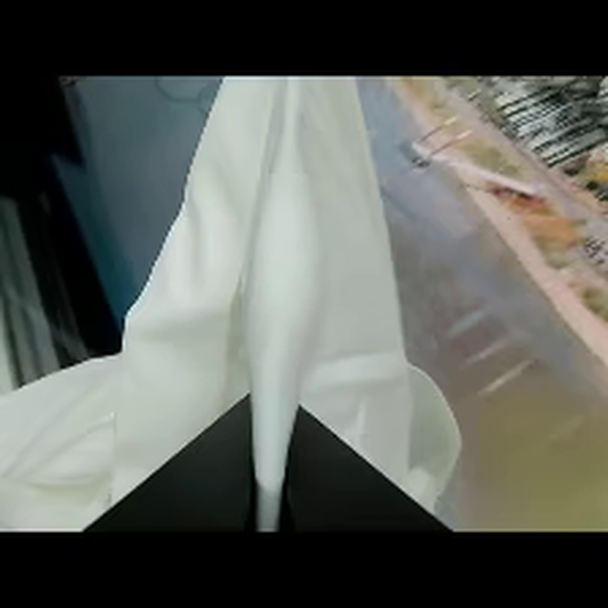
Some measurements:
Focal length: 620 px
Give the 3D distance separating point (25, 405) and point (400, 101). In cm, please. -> 50.5 cm
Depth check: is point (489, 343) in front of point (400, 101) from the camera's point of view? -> Yes
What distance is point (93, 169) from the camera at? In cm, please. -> 82.2 cm
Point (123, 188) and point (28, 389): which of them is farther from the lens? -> Point (123, 188)
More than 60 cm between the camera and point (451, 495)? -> No
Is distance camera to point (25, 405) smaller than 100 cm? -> Yes
